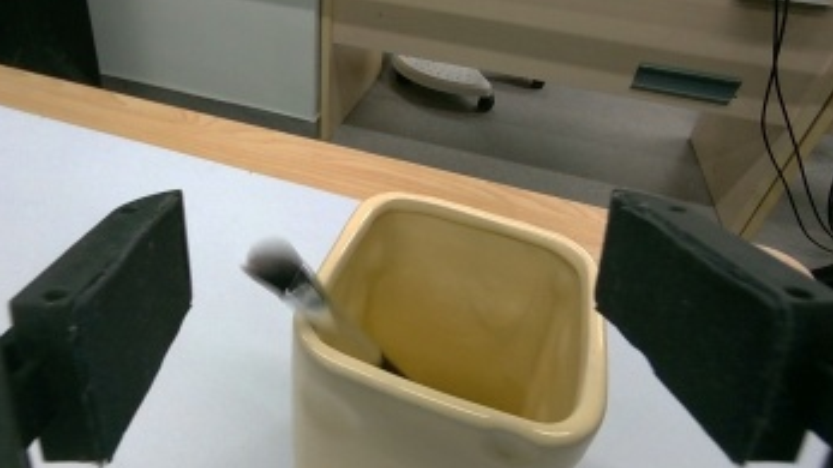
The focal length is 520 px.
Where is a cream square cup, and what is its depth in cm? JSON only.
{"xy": [464, 286], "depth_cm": 20.1}
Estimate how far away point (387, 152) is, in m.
1.60
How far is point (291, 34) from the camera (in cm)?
146.7
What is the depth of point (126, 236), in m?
0.08
